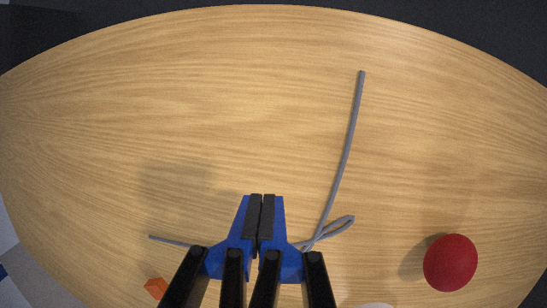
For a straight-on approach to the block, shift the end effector 18.0cm left and 22.6cm down.
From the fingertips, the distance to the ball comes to 19.5cm.
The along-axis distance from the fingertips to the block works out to 6.6cm.
